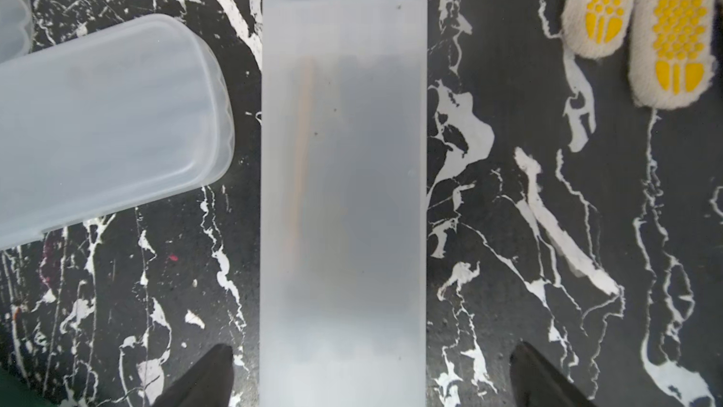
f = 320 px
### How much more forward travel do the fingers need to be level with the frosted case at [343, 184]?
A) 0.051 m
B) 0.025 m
A) 0.051 m

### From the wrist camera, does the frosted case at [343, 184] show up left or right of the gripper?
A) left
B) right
A) left

